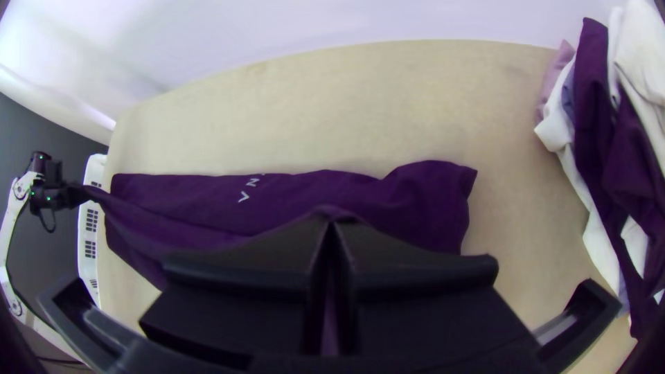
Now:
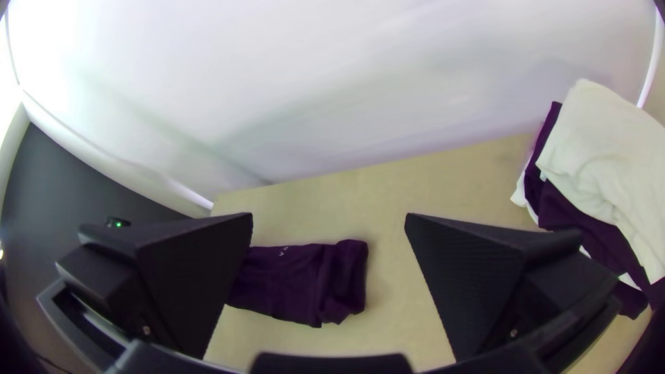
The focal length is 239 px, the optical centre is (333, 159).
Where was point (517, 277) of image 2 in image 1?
on the gripper
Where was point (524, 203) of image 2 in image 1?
[562, 142]
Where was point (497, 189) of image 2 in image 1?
[503, 112]
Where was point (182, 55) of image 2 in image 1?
out of view
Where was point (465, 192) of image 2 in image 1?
[448, 105]
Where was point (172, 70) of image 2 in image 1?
out of view
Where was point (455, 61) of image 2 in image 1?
out of view
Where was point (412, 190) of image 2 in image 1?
[352, 92]
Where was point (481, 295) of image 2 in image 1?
on the gripper
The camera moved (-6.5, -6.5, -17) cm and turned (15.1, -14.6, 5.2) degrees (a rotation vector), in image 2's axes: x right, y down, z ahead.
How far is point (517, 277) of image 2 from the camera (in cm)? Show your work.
Match in image 1: it moves with the camera, so can't triangulate
Depth by eye ≈ 3.9 cm
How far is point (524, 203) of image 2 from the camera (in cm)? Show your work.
Match in image 1: (562, 142)
Lens distortion: too large to triangulate
Depth by eye ≈ 24.3 cm
